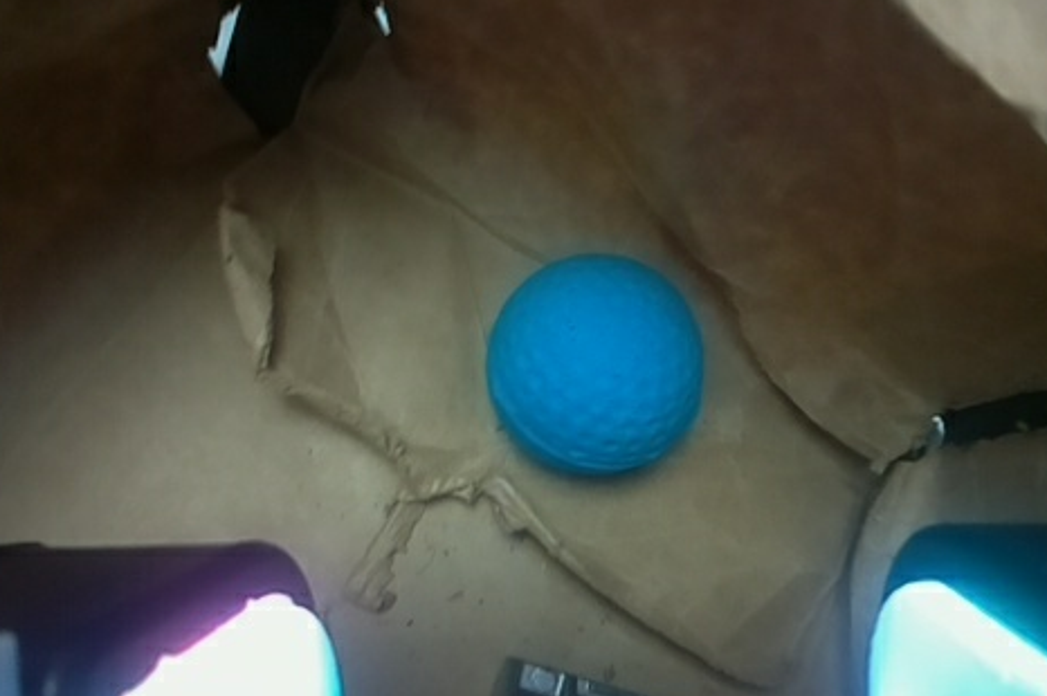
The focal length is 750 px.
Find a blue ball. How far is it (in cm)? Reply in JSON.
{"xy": [596, 360], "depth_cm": 13.4}
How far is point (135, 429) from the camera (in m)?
0.142
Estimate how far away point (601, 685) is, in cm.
13.8
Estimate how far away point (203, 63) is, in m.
0.155
